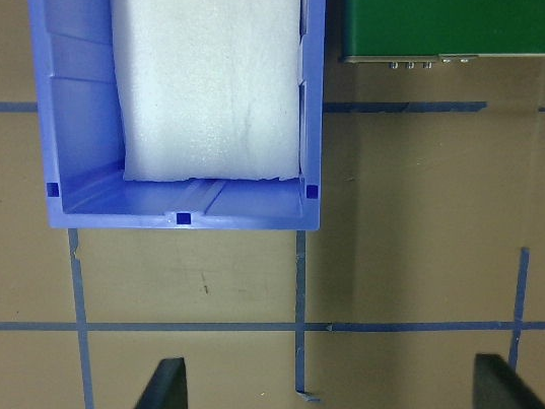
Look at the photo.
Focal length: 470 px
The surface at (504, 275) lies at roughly fifty centimetres from the camera.
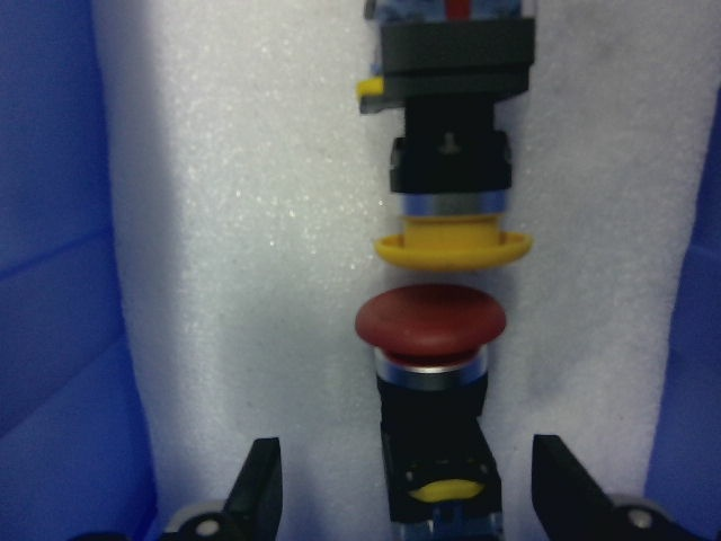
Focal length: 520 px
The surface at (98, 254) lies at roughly fourteen centimetres from the camera.
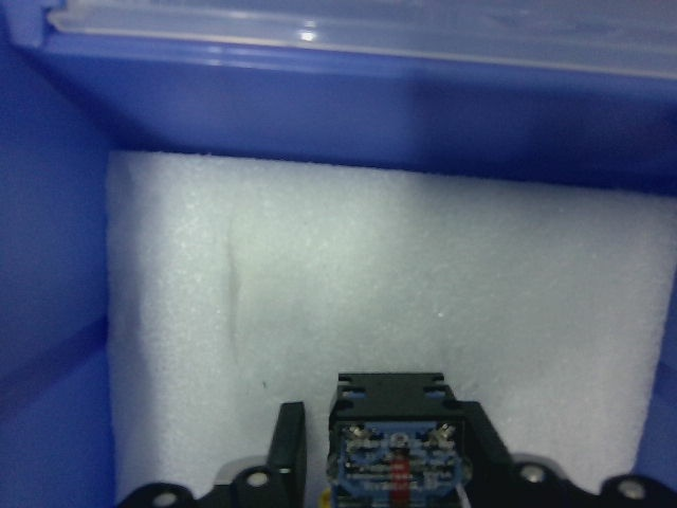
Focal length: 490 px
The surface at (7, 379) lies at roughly eleven centimetres from the camera.
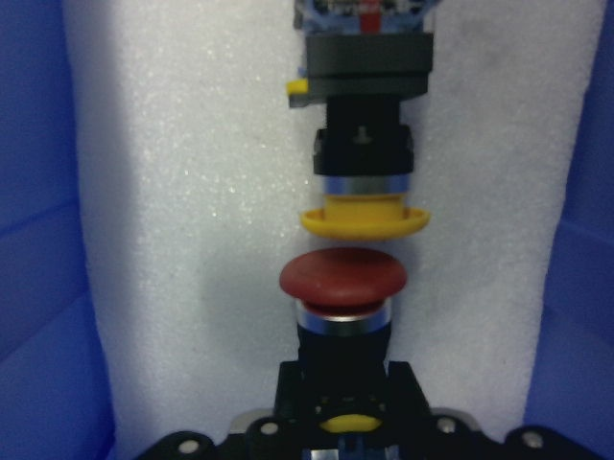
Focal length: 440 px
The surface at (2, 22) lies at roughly eleven centimetres from the camera.
